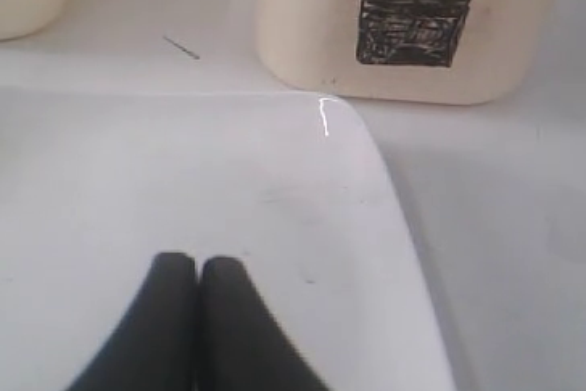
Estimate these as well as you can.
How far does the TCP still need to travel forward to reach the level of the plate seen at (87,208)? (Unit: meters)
About 0.248 m.

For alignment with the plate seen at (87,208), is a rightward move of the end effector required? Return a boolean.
False

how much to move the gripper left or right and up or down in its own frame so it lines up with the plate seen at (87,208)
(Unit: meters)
Left: 0.051 m, down: 0.119 m.

